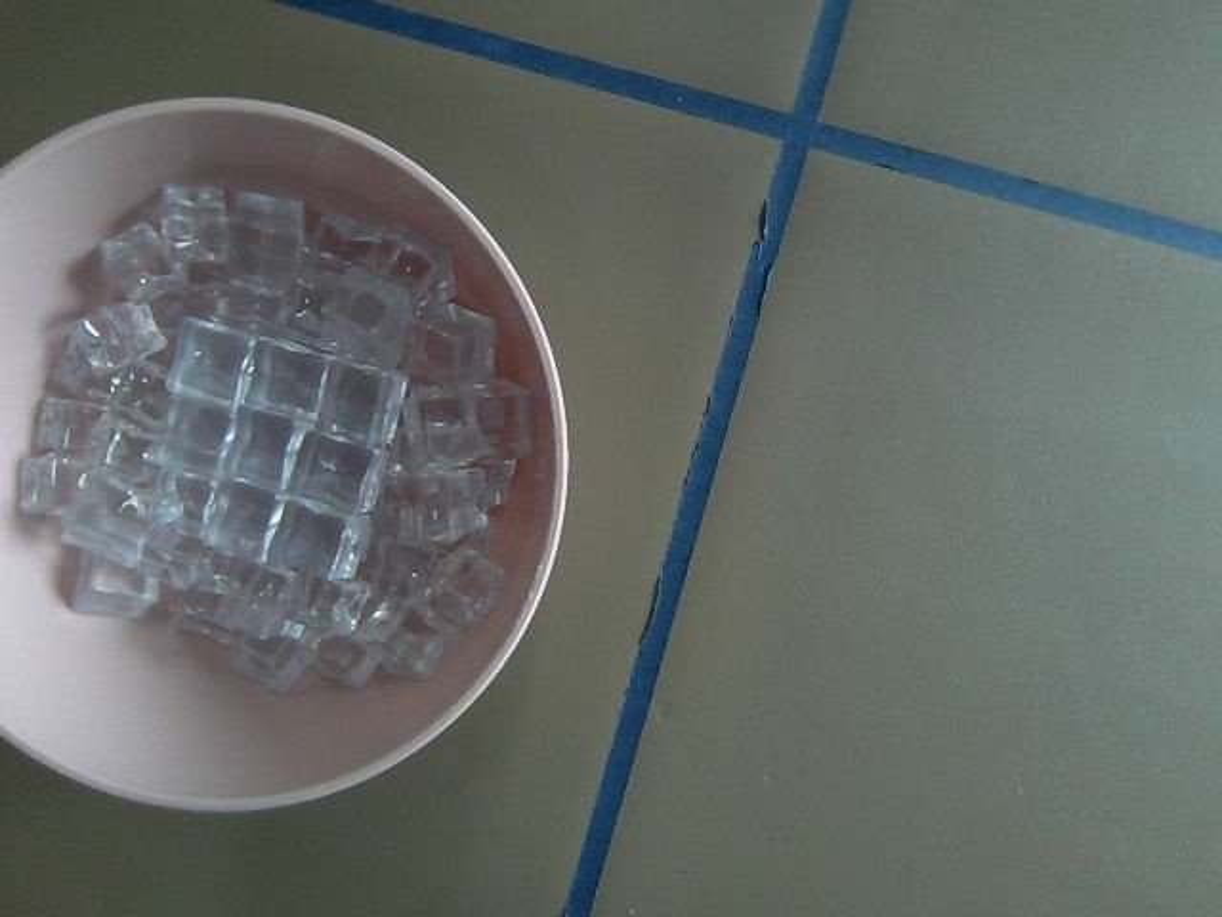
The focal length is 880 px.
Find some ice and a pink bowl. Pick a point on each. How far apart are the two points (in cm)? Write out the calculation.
Ice: pixel (111, 591), depth: about 29.9 cm
Pink bowl: pixel (138, 711), depth: about 28.8 cm
Offset in the image plane: about 4.0 cm
Depth offset = 29.9 - 28.8 = 1.1 cm
Total distance = sqrt(offset in the image plane^2 + depth offset^2) = sqrt(4.0^2 + 1.1^2) = 4.1 cm
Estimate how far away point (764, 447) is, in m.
0.338
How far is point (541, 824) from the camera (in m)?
0.344
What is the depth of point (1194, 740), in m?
0.338
